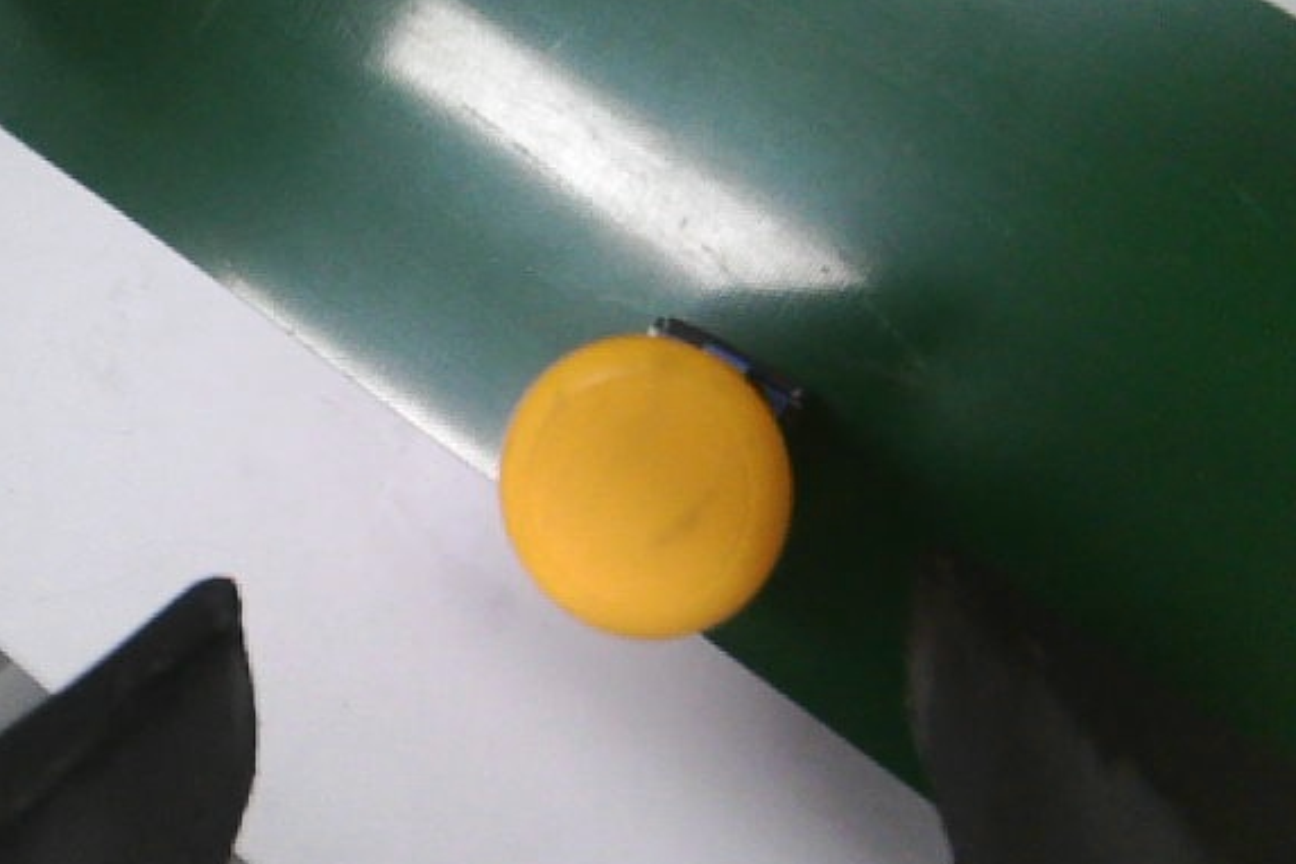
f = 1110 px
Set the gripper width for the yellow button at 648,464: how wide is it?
4cm

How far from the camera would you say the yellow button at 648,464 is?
13cm

